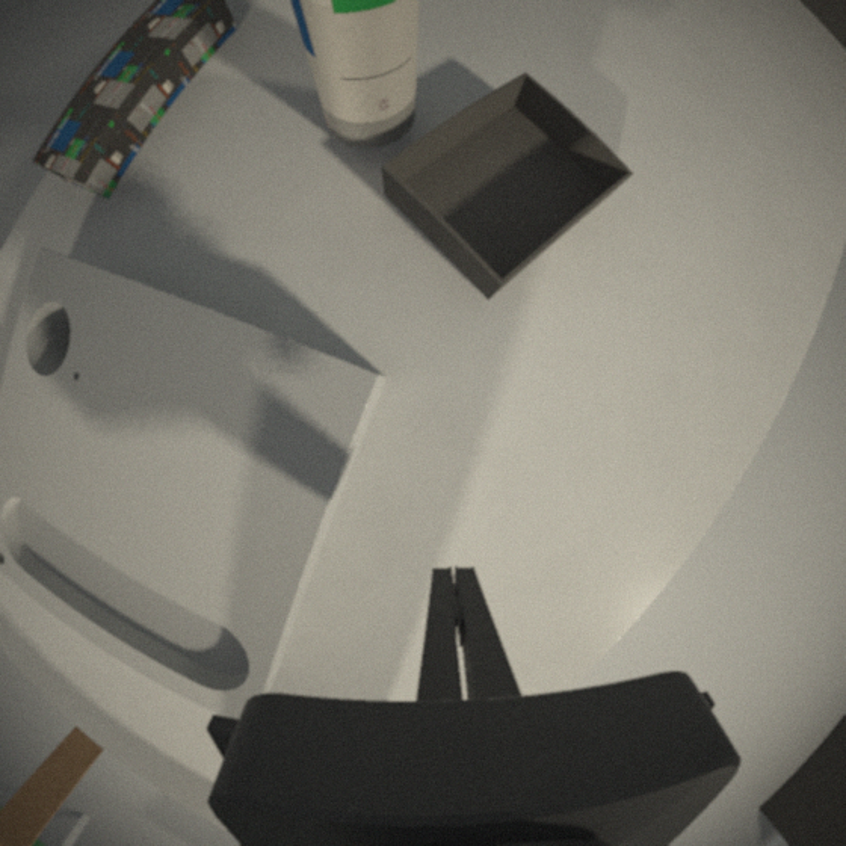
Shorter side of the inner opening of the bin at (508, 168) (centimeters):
8 cm
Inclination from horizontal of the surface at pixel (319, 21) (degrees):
90°
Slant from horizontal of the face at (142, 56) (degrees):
0°
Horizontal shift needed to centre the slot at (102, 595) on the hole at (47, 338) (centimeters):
14 cm
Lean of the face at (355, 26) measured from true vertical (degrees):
0°
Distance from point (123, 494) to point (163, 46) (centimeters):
28 cm
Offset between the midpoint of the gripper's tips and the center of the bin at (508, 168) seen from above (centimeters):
19 cm
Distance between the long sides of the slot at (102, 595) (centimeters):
5 cm
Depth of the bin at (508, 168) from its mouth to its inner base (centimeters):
3 cm
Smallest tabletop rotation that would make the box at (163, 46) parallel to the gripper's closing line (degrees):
60°
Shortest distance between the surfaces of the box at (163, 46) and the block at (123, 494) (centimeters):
5 cm
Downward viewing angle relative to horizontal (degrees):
85°
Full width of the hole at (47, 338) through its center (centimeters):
4 cm
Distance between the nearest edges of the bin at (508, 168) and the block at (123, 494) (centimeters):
7 cm
